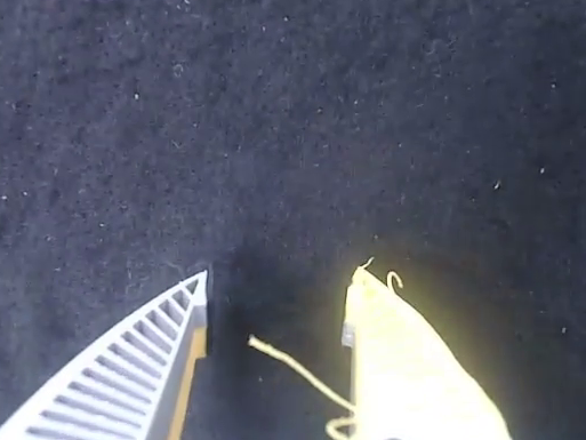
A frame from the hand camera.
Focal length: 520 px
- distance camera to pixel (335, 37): 145 mm
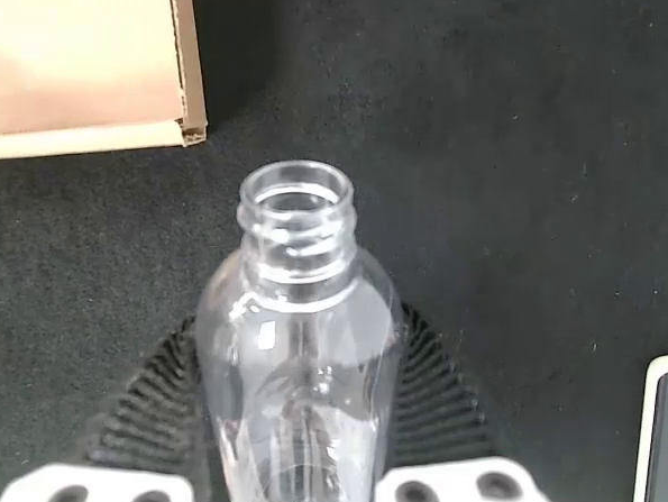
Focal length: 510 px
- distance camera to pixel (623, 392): 249 mm
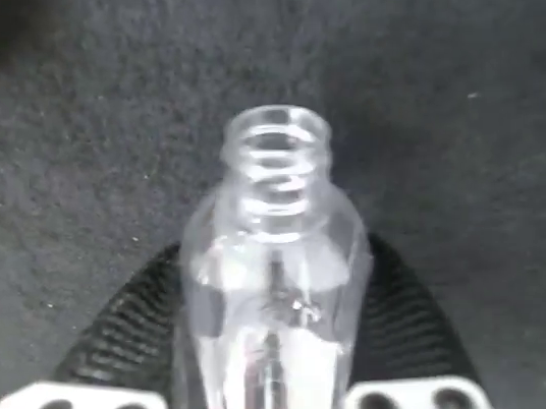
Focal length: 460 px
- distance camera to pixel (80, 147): 129 mm
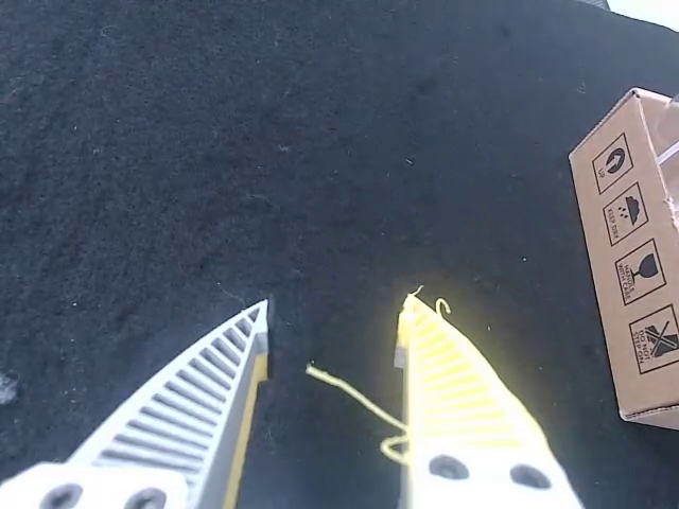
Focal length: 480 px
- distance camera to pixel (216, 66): 263 mm
